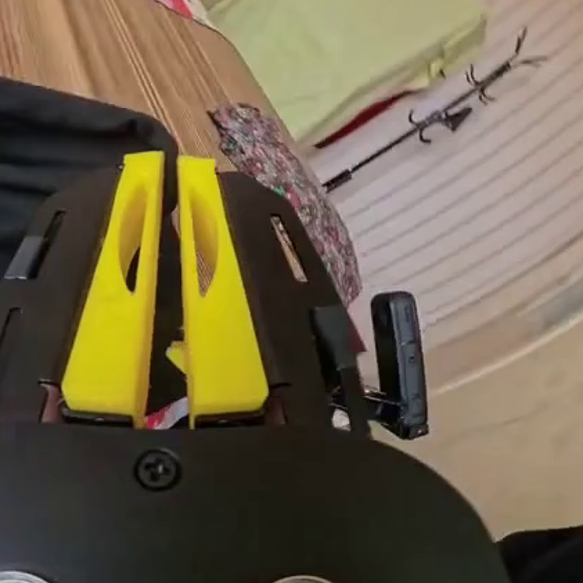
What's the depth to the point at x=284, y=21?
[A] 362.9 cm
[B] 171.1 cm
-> [B] 171.1 cm
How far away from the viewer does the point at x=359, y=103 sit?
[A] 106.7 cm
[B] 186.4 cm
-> [B] 186.4 cm
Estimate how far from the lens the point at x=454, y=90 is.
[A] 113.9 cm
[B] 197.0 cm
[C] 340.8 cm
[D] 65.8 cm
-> [B] 197.0 cm
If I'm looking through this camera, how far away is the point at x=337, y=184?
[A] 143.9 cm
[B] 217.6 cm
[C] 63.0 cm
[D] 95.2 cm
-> [B] 217.6 cm
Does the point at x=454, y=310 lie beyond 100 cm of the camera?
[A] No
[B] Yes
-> [B] Yes
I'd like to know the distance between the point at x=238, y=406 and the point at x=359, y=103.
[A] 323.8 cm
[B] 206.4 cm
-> [B] 206.4 cm
